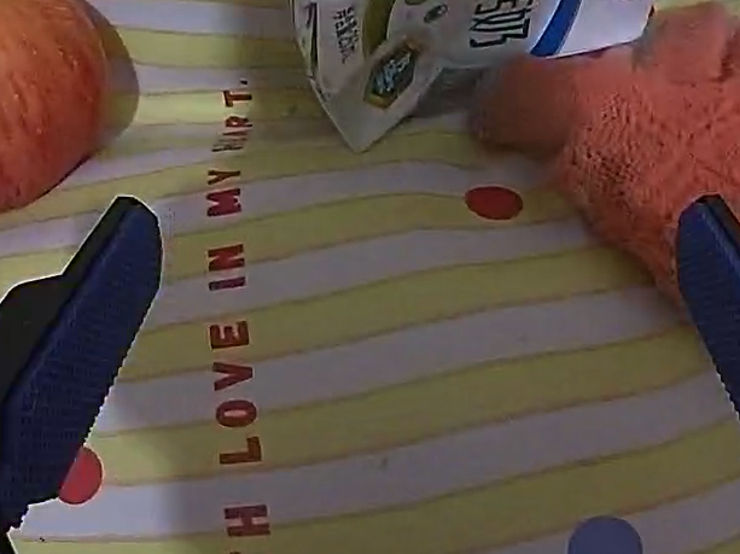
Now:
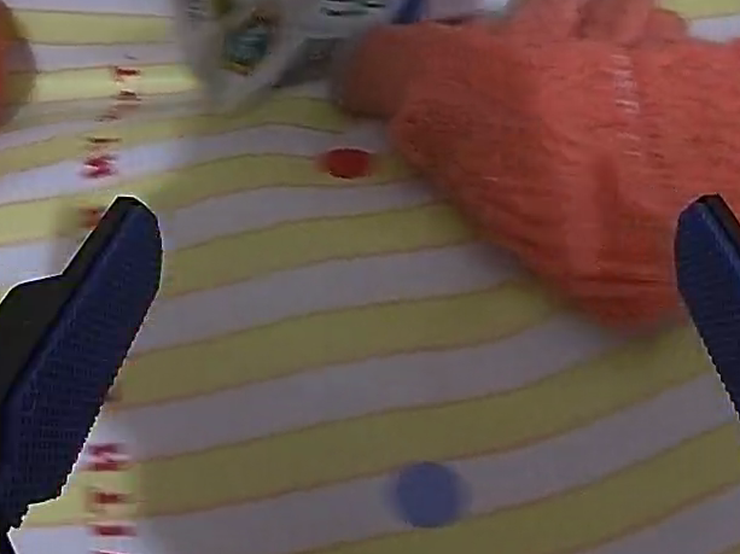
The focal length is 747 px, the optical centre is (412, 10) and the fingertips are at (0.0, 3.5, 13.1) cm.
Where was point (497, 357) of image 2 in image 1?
[663, 402]
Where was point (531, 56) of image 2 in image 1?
[687, 93]
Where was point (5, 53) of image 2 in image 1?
[108, 74]
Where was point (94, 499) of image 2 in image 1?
out of view
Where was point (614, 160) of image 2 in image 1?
out of view
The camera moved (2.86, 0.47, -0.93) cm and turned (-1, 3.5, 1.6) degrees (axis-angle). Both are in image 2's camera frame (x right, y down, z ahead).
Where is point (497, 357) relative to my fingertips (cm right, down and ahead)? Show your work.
Match in image 1: (663, 402)
Lens distortion: too large to triangulate
Estimated depth: about 14.9 cm
Right of the camera: about 1.9 cm
Down from the camera: about 7.6 cm
Offset = (right, down, depth) - fingertips = (1.9, 7.6, 14.9) - (0.0, 3.5, 13.1) = (1.9, 4.1, 1.8) cm
Between the fingers? no
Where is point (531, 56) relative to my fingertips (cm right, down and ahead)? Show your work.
Match in image 1: (687, 93)
Lens distortion: too large to triangulate
Estimated depth: about 18.5 cm
Right of the camera = (x - centre x) * depth / focal length = (531 - 412) * 18.5 / 747 = 2.9 cm
Down from the camera = (y - centre y) * depth / focal length = (56 - 10) * 18.5 / 747 = 1.1 cm
Offset = (right, down, depth) - fingertips = (2.9, 1.1, 18.5) - (0.0, 3.5, 13.1) = (2.9, -2.4, 5.4) cm
Between the fingers? no
